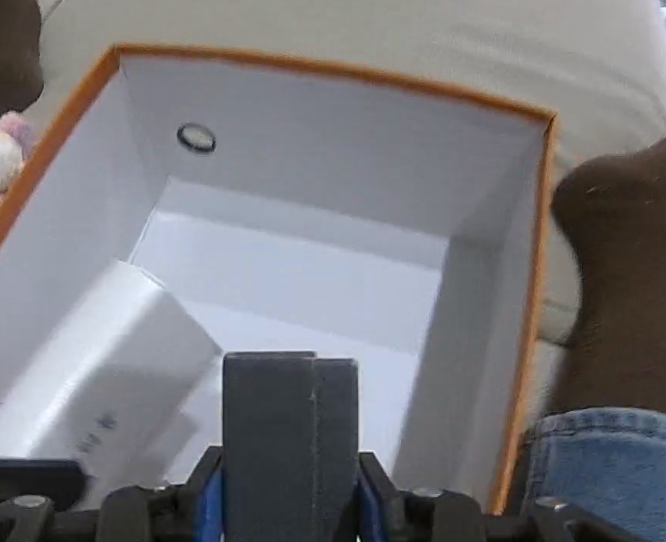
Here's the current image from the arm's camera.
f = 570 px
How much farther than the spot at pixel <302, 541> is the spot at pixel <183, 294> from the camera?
20.0 centimetres
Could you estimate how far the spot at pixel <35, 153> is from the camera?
22.4 centimetres
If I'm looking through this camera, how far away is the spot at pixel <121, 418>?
18.9 centimetres
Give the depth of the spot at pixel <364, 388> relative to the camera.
28.1 centimetres
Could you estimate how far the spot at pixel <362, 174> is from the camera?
29.4 centimetres
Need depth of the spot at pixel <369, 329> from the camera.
29.7 centimetres
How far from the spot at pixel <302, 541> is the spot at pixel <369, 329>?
18.6 centimetres
